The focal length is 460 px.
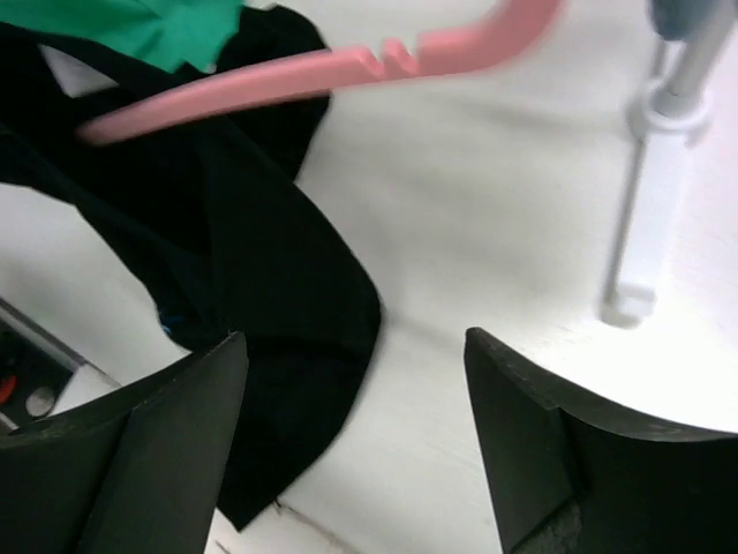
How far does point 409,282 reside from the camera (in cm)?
40.6

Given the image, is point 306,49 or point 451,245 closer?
point 451,245

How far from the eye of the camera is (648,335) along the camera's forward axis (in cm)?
34.5

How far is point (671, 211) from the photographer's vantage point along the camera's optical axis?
35.2 centimetres

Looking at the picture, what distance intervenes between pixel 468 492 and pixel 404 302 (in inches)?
6.25

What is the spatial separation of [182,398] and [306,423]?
11.48 inches

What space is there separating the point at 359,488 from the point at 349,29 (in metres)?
0.482

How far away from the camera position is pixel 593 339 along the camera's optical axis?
0.354 metres

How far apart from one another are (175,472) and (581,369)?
326 millimetres

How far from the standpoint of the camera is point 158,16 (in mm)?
575

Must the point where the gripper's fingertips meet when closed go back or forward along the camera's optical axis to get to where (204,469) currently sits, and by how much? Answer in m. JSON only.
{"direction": "back", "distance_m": 0.039}

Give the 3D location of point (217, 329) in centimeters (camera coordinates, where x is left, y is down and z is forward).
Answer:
(13.6, 4.4, 40.3)

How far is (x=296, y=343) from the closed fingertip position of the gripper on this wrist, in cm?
23.5

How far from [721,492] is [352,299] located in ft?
1.058

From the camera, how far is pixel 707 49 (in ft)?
0.995

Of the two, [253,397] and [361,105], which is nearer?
[253,397]

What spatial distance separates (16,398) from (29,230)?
20.6cm

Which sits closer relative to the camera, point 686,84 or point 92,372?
point 686,84

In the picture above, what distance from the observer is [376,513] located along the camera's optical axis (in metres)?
0.354

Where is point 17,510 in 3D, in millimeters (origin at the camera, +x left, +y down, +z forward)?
(44, 28, 56)

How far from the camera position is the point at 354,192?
1.477 feet

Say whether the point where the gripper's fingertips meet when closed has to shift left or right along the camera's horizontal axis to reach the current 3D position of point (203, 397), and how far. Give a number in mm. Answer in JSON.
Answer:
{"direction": "left", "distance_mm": 36}

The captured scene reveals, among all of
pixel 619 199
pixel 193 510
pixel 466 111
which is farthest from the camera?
pixel 466 111

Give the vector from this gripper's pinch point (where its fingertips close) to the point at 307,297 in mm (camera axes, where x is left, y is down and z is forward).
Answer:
(45, -6, 206)

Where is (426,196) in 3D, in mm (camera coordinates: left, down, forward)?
(-52, -78, 429)

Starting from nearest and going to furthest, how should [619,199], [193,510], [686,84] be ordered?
[193,510] < [686,84] < [619,199]

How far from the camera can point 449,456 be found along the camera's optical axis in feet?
1.160
